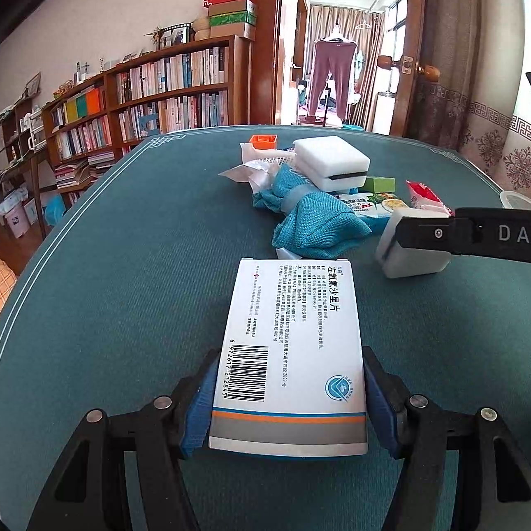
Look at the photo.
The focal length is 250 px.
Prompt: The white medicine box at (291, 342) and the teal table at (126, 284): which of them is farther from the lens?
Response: the teal table

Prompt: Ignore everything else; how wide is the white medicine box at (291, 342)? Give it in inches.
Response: about 2.5 inches

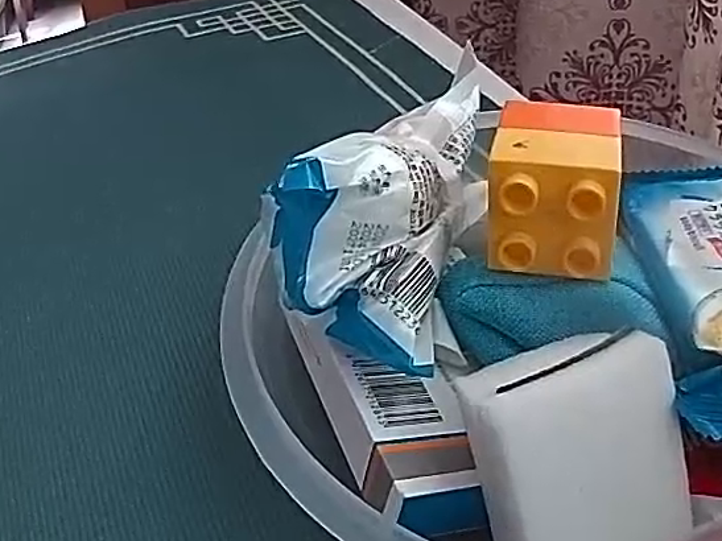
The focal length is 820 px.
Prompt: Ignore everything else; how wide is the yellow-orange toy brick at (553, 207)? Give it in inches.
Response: about 1.2 inches

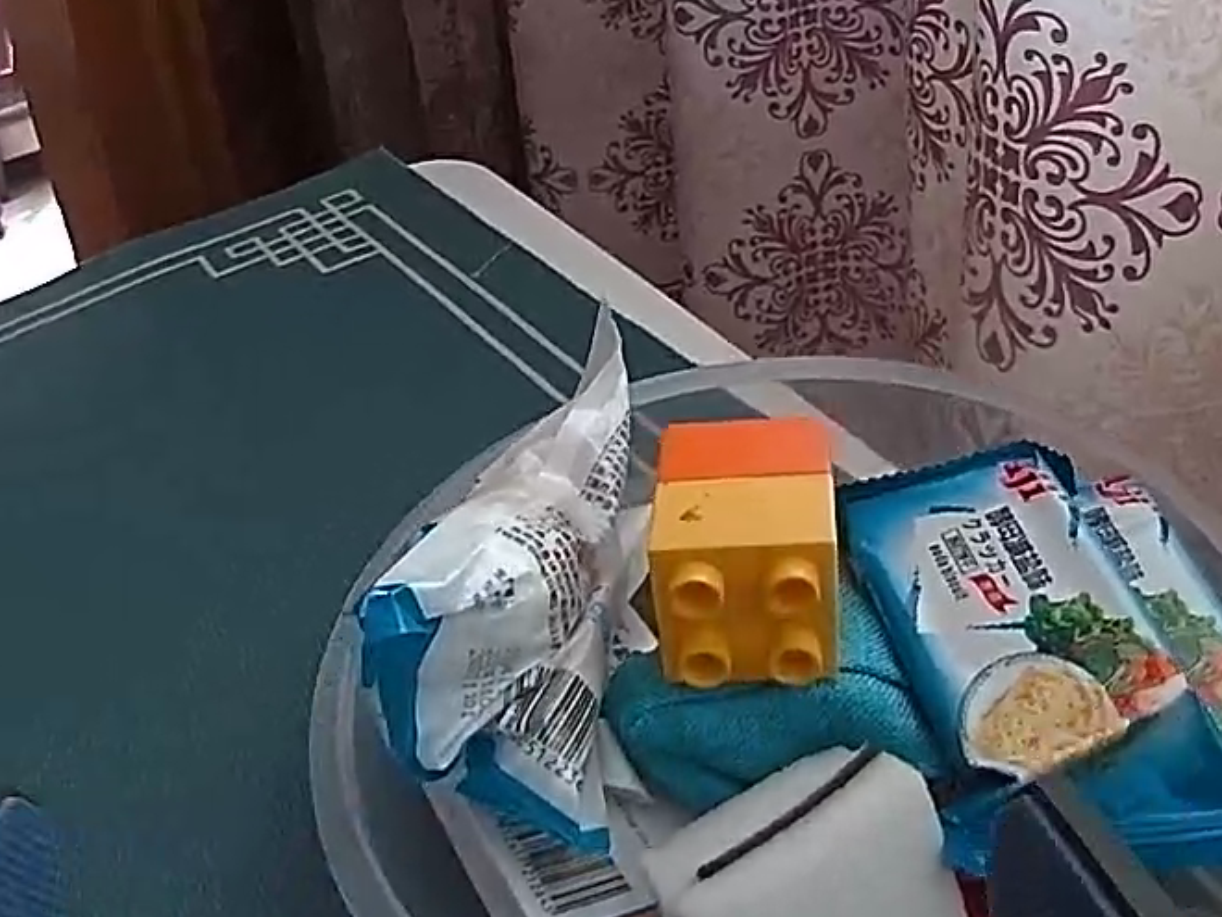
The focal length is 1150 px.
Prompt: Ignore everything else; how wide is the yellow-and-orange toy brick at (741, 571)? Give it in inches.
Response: about 1.2 inches

